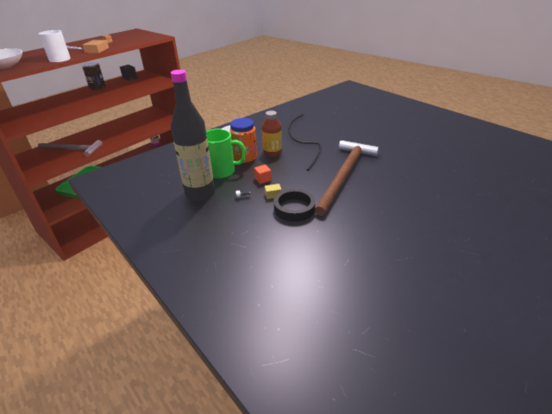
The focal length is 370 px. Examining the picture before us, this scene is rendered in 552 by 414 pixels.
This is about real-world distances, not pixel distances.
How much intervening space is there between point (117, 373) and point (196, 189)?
788 millimetres

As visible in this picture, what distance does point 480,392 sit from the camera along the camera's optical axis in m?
0.529

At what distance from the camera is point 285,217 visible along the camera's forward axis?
0.847m

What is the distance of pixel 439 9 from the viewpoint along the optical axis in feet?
11.800

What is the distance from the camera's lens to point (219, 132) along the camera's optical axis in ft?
3.301

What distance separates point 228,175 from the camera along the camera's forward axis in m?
1.009

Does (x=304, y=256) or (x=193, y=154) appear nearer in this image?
(x=304, y=256)

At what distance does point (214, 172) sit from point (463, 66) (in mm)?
3602

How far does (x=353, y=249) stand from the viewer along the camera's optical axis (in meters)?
0.769

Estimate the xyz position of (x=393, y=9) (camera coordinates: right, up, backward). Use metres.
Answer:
(1.218, 2.047, -3.877)

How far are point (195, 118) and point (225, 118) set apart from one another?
86.71 inches

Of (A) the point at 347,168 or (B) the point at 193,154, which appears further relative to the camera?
(A) the point at 347,168

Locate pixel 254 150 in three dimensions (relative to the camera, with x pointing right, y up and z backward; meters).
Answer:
(-0.062, 0.158, -1.050)

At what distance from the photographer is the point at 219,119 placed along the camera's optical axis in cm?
293.7

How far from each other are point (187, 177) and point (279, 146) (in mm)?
310

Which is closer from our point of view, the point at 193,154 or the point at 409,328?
the point at 409,328

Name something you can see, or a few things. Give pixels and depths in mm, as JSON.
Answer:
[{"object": "mug", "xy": [222, 153], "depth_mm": 964}, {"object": "bottle", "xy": [272, 134], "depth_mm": 1049}]

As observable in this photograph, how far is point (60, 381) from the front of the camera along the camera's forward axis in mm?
1251
